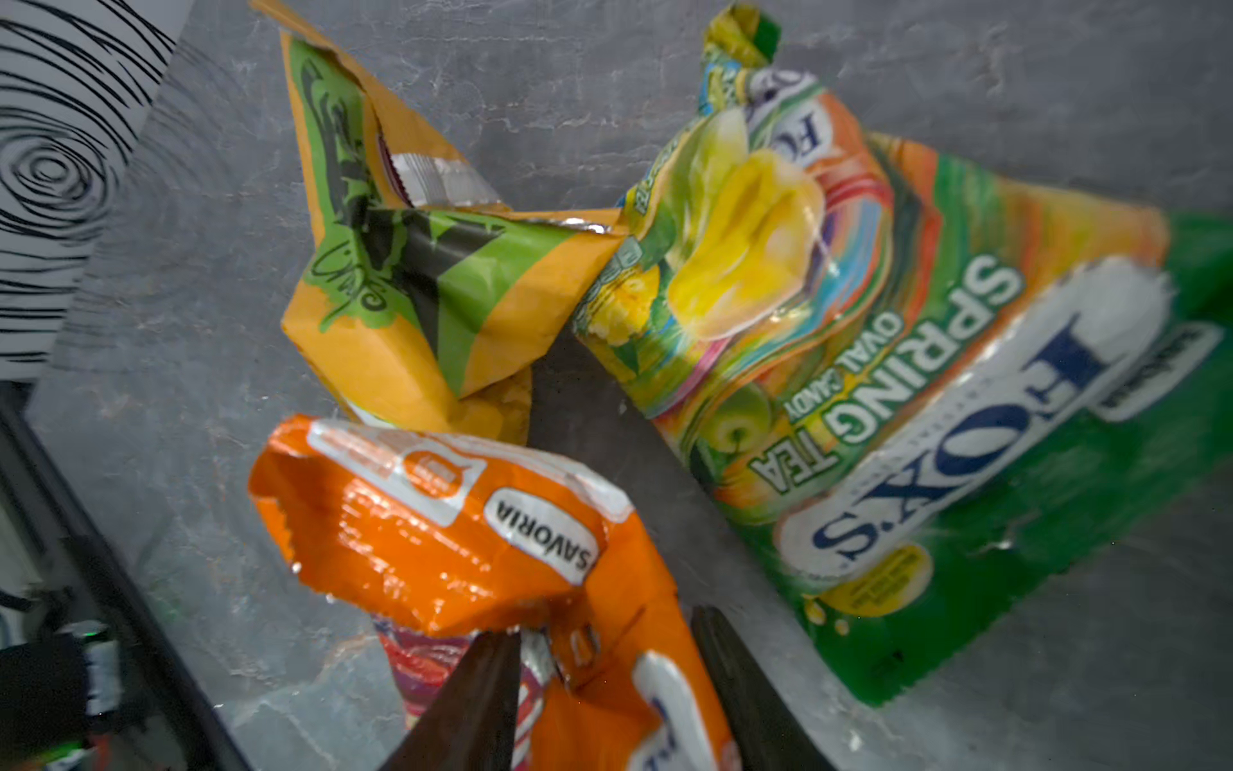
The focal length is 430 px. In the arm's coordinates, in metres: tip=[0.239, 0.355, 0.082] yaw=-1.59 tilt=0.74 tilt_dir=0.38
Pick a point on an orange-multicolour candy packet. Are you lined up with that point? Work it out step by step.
Orange-multicolour candy packet: pixel (435, 534)
Spot straight below the gripper: (669, 570)
Gap right in the image ≈ -0.018 m
Gap up in the image ≈ 0.022 m
Image right, in the arm's axes = (cos(yaw), sin(yaw)) = (cos(-1.59), sin(-1.59)) = (-0.019, -1.000)
Image up, in the arm's axes = (-sin(yaw), cos(yaw)) = (1.000, -0.019)
Move = gap right * image right + gap up * image up = -0.018 * (-0.019, -1.000) + 0.022 * (1.000, -0.019) = (0.022, 0.018) m
Goal = tip + move = (0.239, 0.355) + (0.022, 0.018) = (0.261, 0.373) m
Distance to move = sqrt(0.022^2 + 0.018^2) = 0.028 m
Lined up (within 0.02 m)? 0.028 >= 0.02, so no
